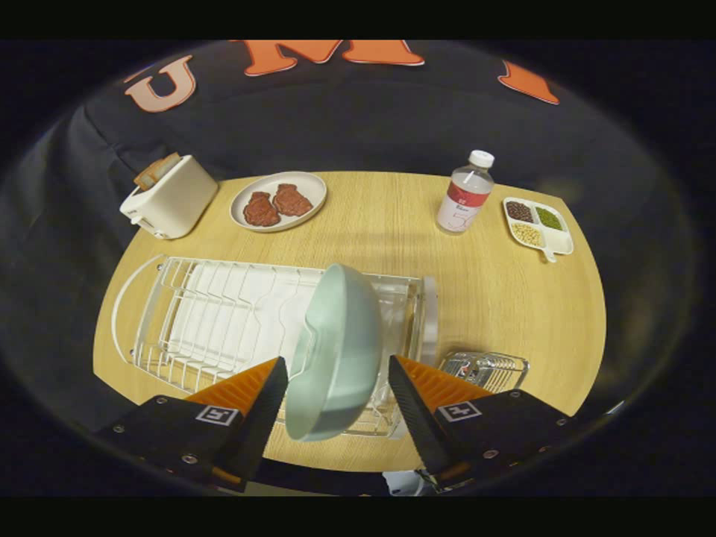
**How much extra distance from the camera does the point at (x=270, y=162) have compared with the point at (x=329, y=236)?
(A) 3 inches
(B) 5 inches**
(B) 5 inches

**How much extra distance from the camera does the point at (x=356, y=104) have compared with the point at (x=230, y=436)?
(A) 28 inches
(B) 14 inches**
(B) 14 inches

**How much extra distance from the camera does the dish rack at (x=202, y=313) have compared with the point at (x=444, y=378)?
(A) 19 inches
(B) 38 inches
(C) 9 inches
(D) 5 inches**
(C) 9 inches

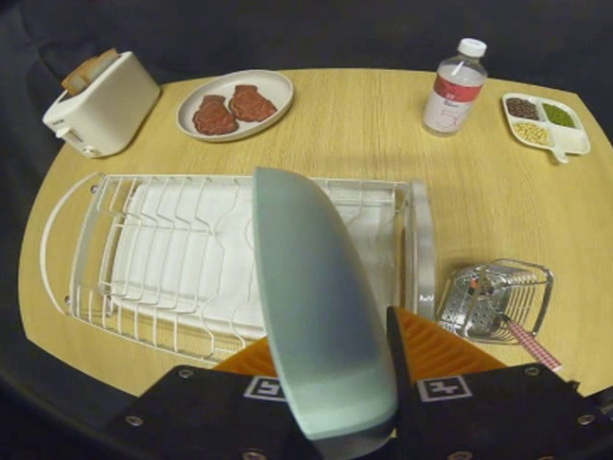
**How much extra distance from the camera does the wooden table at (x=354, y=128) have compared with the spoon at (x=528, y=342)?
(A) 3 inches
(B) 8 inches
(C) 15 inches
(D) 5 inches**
(B) 8 inches

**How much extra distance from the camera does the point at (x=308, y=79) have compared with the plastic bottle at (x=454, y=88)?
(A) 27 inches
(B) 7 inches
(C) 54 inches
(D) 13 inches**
(B) 7 inches

